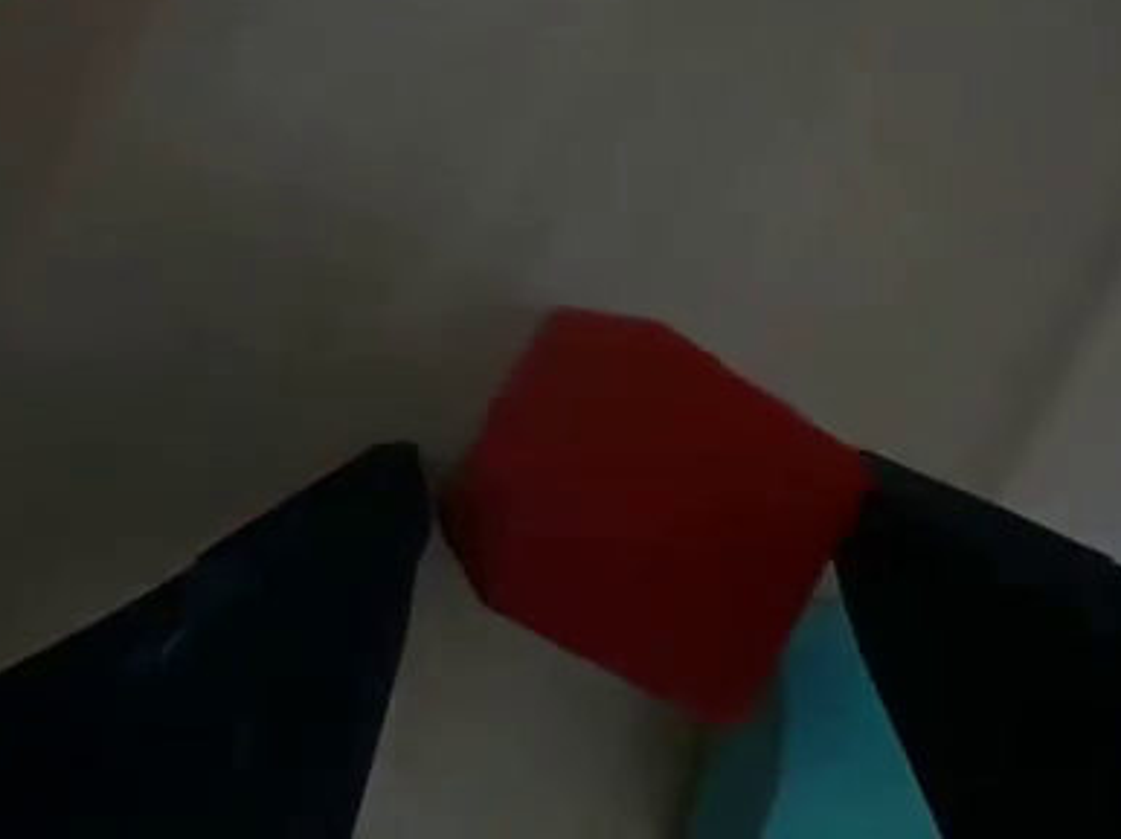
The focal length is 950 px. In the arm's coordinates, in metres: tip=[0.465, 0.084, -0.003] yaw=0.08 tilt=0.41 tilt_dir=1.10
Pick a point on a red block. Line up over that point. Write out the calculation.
Red block: at (654, 500)
Going straight down, the gripper lands at: (636, 485)
Gap right in the picture ~ -0.005 m
Gap up in the picture ~ 0.002 m
Picture right, in the arm's axes = (cos(yaw), sin(yaw)) = (cos(0.08), sin(0.08)) = (0.997, 0.080)
Picture up, in the arm's axes = (-sin(yaw), cos(yaw)) = (-0.080, 0.997)
Move = gap right * picture right + gap up * picture up = -0.005 * (0.997, 0.080) + 0.002 * (-0.080, 0.997) = (-0.005, 0.002) m
Goal = tip + move = (0.465, 0.084) + (-0.005, 0.002) = (0.460, 0.086) m
Length of the move = sqrt((-0.005)**2 + 0.002**2) = 0.005 m
Lined up already (within 0.02 m)? 0.005 < 0.02, so yes
